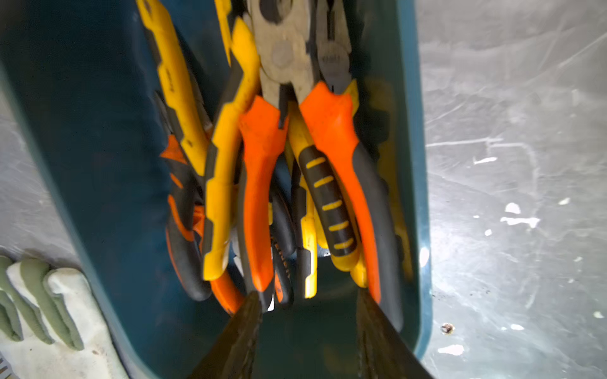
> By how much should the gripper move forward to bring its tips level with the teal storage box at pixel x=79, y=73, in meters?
0.058 m
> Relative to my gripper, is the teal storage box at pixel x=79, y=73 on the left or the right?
Left
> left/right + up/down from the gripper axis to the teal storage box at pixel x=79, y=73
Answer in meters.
0.116 m to the left, then 0.086 m up
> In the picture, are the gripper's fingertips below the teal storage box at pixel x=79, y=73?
Yes
